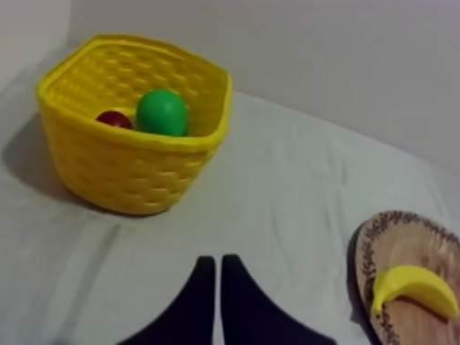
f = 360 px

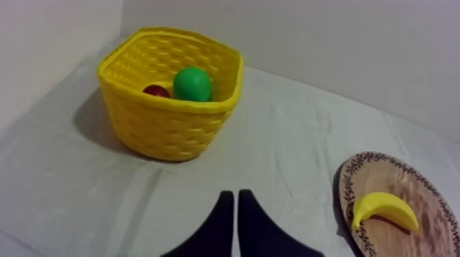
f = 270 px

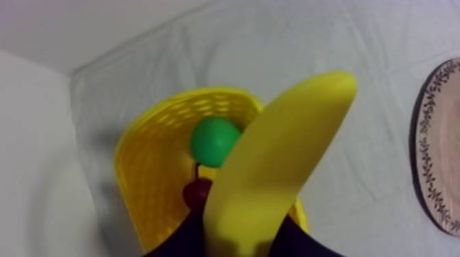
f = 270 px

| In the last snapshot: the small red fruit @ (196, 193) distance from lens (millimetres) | 354 |
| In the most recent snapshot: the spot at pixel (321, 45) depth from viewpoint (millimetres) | 375 |
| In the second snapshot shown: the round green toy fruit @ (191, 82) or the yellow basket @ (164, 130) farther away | round green toy fruit |
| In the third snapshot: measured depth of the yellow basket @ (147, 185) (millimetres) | 323 |
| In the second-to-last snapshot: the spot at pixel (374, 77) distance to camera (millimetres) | 628 |
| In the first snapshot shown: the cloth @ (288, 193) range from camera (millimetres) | 455 |
